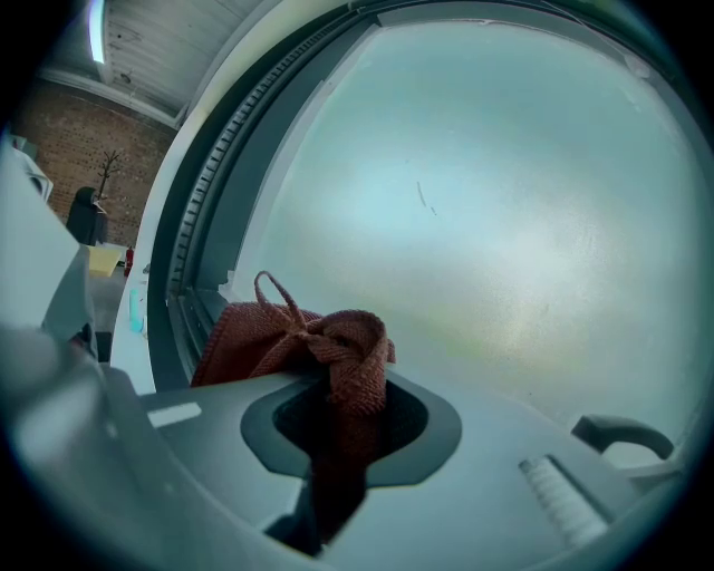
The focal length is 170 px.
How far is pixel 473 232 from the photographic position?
94 mm

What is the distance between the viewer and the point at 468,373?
3.36 inches

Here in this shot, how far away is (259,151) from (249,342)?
247 millimetres

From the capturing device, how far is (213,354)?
0.080 m

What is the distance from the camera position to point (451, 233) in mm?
100

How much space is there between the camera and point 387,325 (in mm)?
112

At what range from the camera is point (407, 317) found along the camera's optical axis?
107mm

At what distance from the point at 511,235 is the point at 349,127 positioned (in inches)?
7.60

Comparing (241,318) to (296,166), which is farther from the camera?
(296,166)

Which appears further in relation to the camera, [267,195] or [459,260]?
[267,195]

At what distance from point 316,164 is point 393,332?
19.0cm

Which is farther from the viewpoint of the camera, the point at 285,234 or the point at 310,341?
the point at 285,234

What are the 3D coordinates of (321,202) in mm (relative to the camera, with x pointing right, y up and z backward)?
(-33, 75, -155)

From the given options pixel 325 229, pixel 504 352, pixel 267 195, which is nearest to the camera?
pixel 504 352

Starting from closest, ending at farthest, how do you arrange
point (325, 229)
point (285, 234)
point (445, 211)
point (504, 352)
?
1. point (504, 352)
2. point (445, 211)
3. point (325, 229)
4. point (285, 234)

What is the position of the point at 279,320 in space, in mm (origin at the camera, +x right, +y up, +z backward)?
(-45, -25, -93)

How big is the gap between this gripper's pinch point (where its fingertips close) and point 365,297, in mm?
45

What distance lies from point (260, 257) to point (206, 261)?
8.0cm

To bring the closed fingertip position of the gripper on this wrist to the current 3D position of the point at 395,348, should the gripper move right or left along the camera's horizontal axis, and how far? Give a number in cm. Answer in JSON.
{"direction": "right", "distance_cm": 3.4}

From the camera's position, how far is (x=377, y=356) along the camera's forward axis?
67 millimetres

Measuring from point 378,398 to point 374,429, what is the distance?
0.066 feet

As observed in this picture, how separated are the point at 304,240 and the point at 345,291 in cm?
7.0

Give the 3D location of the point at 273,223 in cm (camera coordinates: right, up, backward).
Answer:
(-9.9, 6.7, -18.6)

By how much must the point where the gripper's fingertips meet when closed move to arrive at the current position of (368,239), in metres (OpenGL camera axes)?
(0.017, 0.084, -0.021)

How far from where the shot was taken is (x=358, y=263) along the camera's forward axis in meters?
0.129

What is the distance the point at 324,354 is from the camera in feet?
0.256

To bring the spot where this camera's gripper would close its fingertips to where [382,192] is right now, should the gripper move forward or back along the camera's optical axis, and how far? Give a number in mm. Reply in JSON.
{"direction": "forward", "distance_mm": 20}
